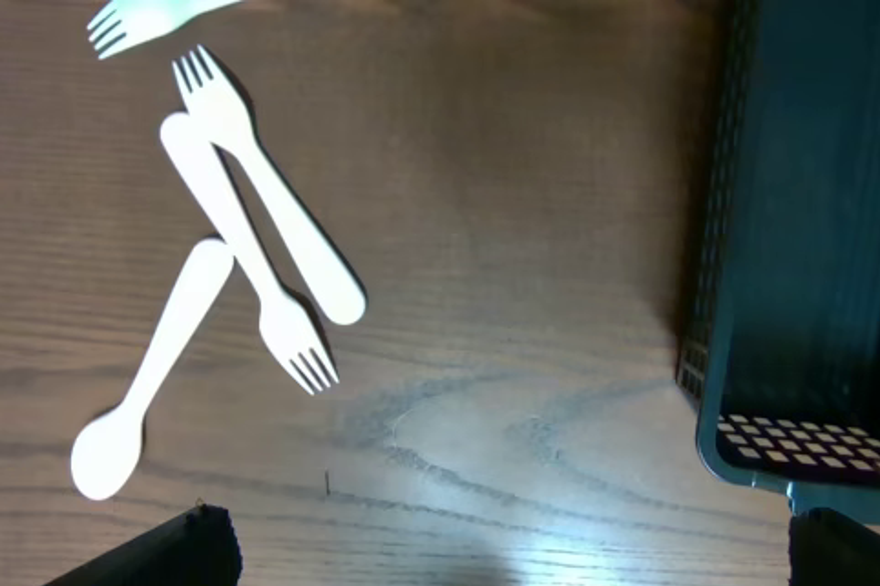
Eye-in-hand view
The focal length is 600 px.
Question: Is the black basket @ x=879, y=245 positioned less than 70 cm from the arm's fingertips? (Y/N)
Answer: Y

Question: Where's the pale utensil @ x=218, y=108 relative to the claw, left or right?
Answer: left

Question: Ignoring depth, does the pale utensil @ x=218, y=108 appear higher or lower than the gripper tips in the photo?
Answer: higher

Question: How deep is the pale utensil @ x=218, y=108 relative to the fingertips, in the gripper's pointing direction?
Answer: 25 cm

